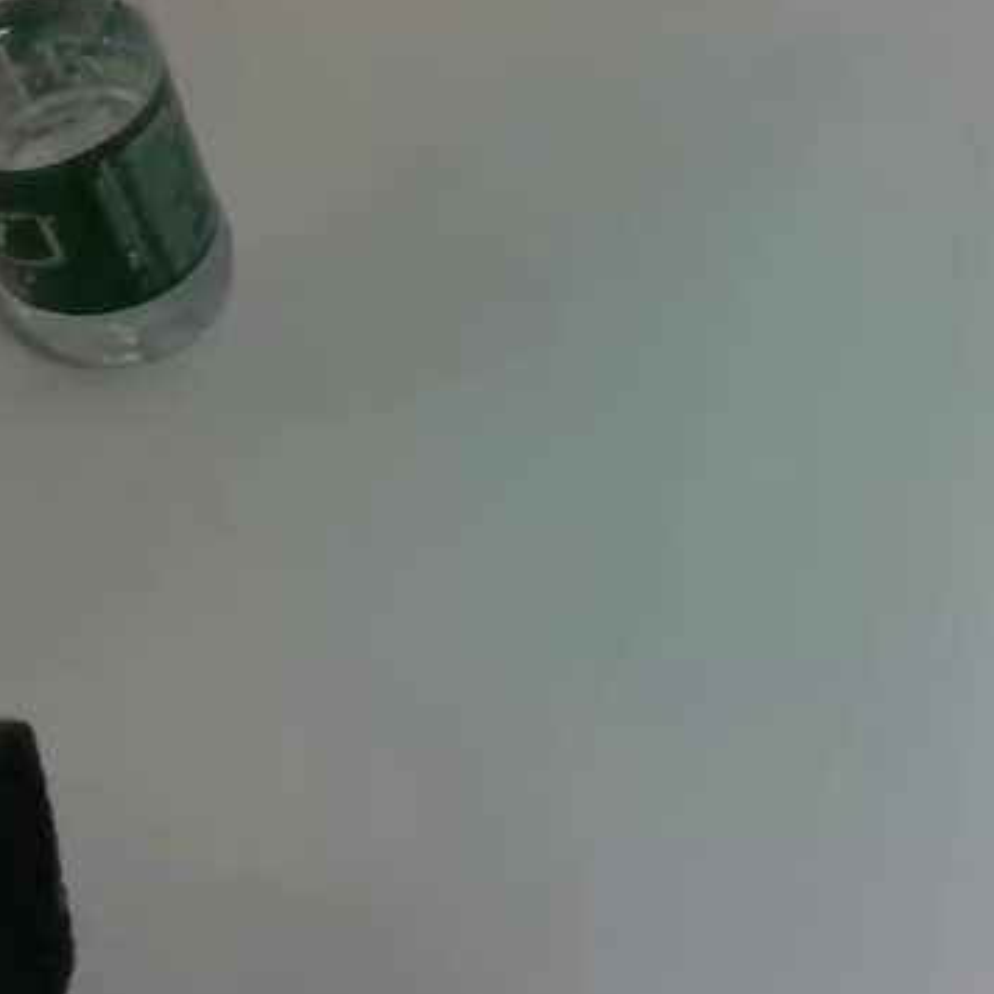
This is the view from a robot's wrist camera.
The fingertips would draw even with the beverage at 32,101 after a forward move of 25 centimeters.
Aiming the tool tip at the beverage at 32,101 without moving forward requires 15 centimeters left and 1 centimeter up.
